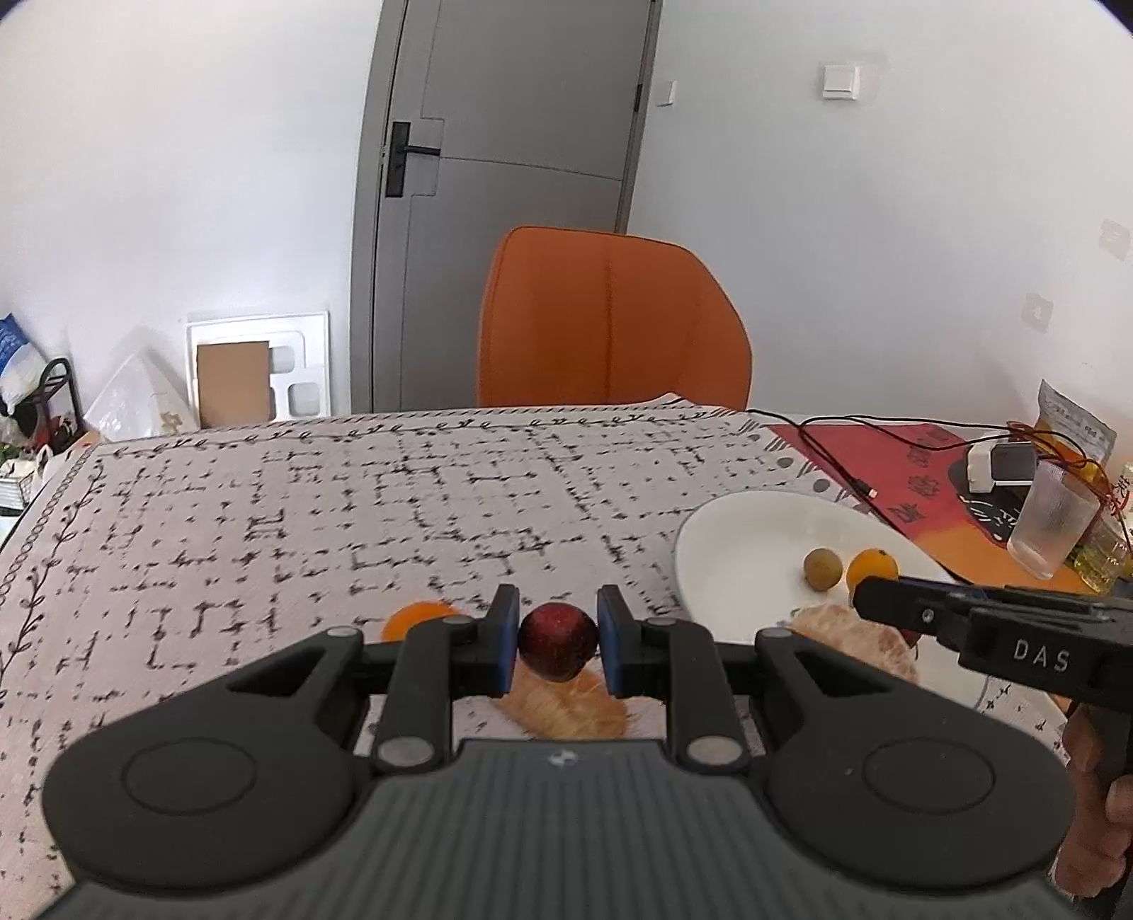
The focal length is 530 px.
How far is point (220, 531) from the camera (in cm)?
27.7
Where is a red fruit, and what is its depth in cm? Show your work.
Position in the image: (558, 641)
Opposite edges: (529, 612), (583, 666)
Size in pixels = sqrt((583 - 529)^2 + (666 - 612)^2) = 76 px
Physical size: about 1.9 cm
Distance = focal length * physical size / size in pixels = 530 * 1.9 / 76 = 13.2 cm
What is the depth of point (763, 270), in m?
1.129
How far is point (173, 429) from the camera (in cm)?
113.7
